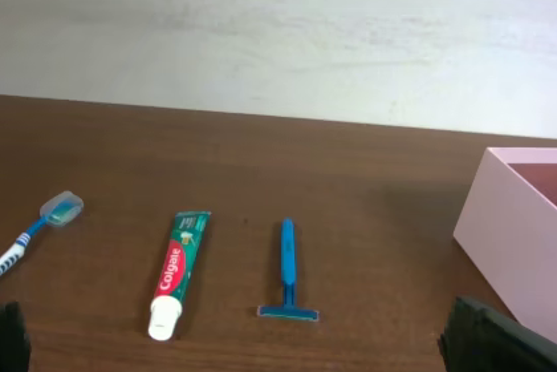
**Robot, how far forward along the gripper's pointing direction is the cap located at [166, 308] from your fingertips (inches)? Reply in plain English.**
The gripper's remaining advance to be level with the cap located at [166, 308] is 5.7 inches.

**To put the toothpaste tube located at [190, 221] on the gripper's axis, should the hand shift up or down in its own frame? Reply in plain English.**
To aim directly at the toothpaste tube located at [190, 221], the end effector must shift, in its own frame, down.

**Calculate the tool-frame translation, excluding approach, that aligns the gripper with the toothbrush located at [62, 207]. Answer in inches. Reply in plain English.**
Aligning the claw with the toothbrush located at [62, 207] in the gripper frame takes 6.3 inches left and 5.1 inches down.

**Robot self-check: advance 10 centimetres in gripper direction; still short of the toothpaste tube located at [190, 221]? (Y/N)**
Y

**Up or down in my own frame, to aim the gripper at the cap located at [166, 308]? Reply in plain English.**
In the tool frame, pointing straight at the cap located at [166, 308] requires the gripper to move down.

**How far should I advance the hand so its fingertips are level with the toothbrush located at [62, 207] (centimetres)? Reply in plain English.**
In the pointing direction, the distance still to close between the jaws and the toothbrush located at [62, 207] is 26.4 centimetres.

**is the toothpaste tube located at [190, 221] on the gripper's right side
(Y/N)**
N

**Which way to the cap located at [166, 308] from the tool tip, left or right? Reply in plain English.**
Relative to the gripper, the cap located at [166, 308] is on the left.

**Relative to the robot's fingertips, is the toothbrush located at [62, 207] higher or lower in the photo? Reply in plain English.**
The toothbrush located at [62, 207] is higher in the photo.

